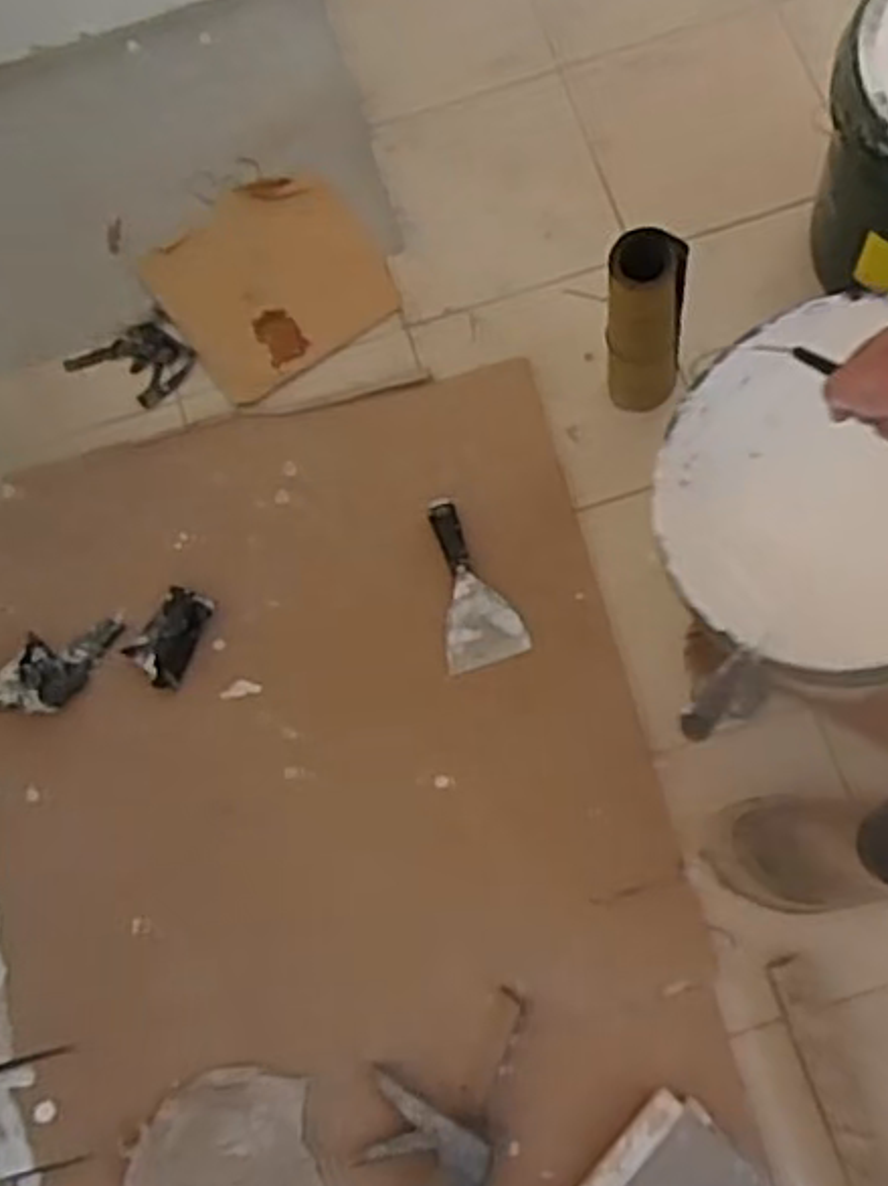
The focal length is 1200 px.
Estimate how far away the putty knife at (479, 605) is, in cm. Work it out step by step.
Edge pixels: (450, 500), (472, 672)
Actual size across the view ≈ 20.8 cm
Size in the image = √((472 − 450)² + (672 − 500)²) = 173 px
Distance = focal length × actual size ÷ size in the image = 1200 × 20.8 ÷ 173 = 144.3 cm
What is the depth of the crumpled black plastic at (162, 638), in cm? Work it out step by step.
Edge pixels: (206, 596), (144, 675)
Actual size across the view ≈ 12.0 cm
Size in the image = √((206 − 144)² + (675 − 596)²) = 100 px
Distance = focal length × actual size ÷ size in the image = 1200 × 12.0 ÷ 100 = 144.0 cm
